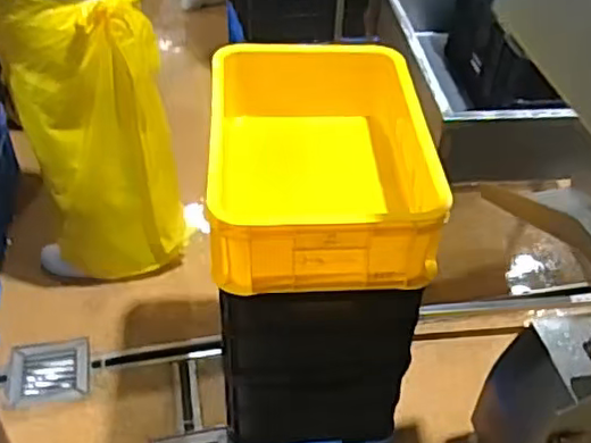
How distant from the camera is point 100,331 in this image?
75.71 inches

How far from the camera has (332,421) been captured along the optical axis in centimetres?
141.1

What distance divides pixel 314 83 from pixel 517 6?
700 mm

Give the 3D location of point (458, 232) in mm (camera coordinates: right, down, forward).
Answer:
(536, 36, 2249)

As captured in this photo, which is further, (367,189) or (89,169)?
(89,169)

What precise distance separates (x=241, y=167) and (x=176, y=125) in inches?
48.28

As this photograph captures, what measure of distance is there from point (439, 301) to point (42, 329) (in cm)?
121.4

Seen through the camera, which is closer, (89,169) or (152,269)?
(89,169)

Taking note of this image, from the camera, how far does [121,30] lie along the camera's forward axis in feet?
5.006

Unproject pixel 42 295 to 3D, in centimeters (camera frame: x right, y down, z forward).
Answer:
(-70.5, 20.9, 198.2)

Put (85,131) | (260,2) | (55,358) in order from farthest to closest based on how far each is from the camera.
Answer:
(260,2)
(55,358)
(85,131)

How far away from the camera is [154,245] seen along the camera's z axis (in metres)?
1.978

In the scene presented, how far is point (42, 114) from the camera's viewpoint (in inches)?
61.74

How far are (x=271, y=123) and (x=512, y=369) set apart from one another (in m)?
0.732

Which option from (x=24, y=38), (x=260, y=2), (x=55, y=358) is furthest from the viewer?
(x=260, y=2)

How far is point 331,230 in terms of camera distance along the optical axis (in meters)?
1.034

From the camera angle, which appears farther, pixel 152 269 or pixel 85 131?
pixel 152 269

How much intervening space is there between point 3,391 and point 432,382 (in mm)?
1149

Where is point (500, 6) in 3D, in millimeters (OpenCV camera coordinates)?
(231, -242, 772)

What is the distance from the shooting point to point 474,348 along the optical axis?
6.541 feet

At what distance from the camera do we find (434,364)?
2032 mm

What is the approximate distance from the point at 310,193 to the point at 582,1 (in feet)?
2.163

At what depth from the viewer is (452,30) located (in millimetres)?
1970
